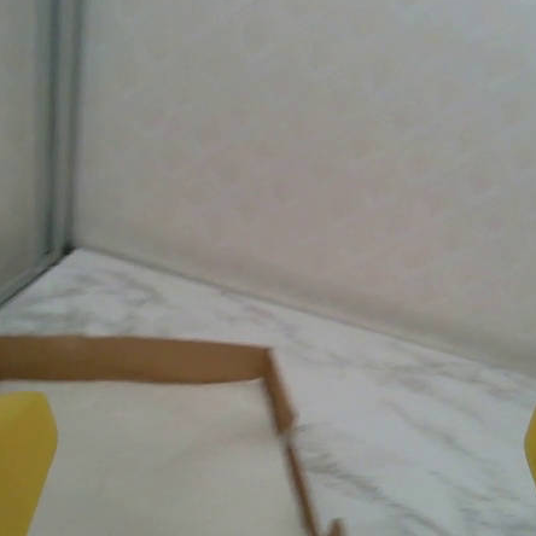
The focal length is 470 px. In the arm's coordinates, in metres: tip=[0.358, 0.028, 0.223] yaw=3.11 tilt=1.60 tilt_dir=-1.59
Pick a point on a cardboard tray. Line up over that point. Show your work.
Cardboard tray: pixel (48, 359)
Going straight down, the gripper lands: below the picture
Error right in the picture ≈ -0.136 m
Error up in the picture ≈ 0.193 m
Picture right, in the arm's axes = (cos(yaw), sin(yaw)) = (cos(3.11), sin(3.11)) = (-1.000, 0.032)
Picture up, in the arm's axes = (-sin(yaw), cos(yaw)) = (-0.032, -1.000)
Move = error right × picture right + error up × picture up = -0.136 × (-1.000, 0.032) + 0.193 × (-0.032, -1.000) = (0.130, -0.197) m
New position = tip + move = (0.358, 0.028) + (0.130, -0.197) = (0.488, -0.169) m
Length of the move = √(0.130² + (-0.197)²) = 0.236 m
Lined up before the move (within 0.02 m)? 0.236 ≥ 0.02, so no
